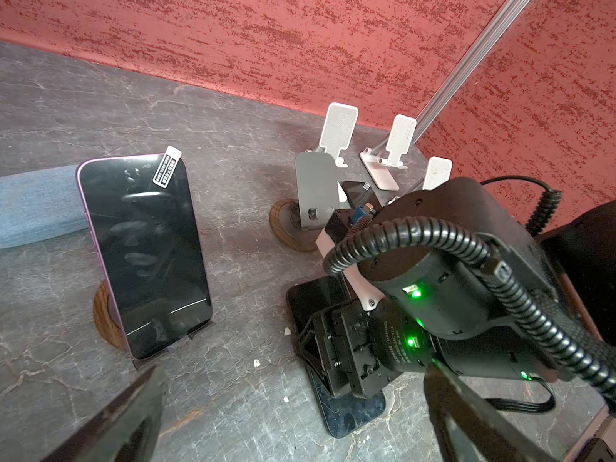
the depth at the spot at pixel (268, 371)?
Maybe 26.8 cm.
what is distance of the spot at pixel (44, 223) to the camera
23.0 cm.
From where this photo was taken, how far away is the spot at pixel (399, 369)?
The camera is 20.8 cm from the spot at pixel (399, 369).
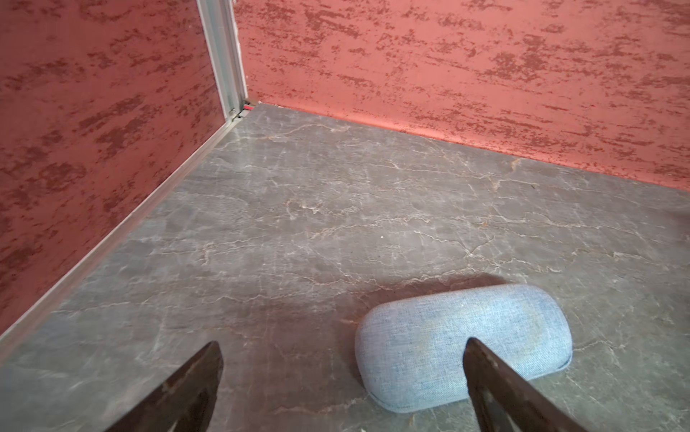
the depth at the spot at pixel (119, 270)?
Maybe 20.2 cm.
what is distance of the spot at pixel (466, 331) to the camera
16.6 cm.
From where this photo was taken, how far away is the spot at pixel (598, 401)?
The camera is 17.5 cm from the spot at pixel (598, 401).
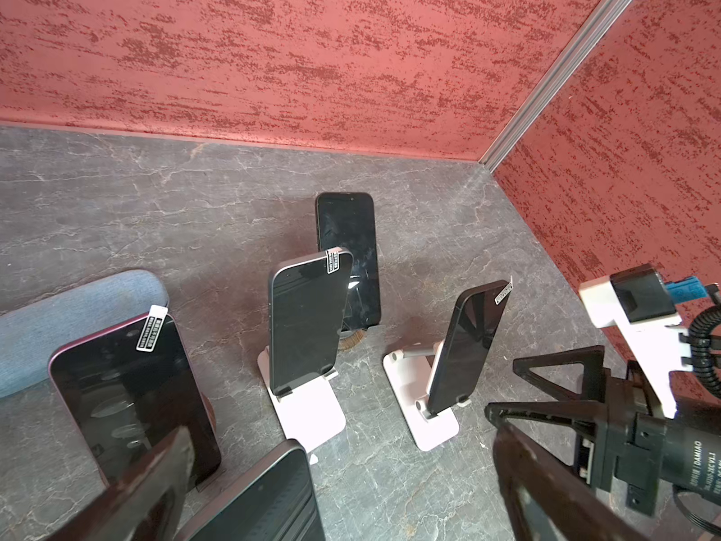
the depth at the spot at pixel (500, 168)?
Maybe 84.2 cm.
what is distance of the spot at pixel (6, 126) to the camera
37.7 cm.
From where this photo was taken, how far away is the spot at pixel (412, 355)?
The camera is 41.2 cm from the spot at pixel (412, 355).
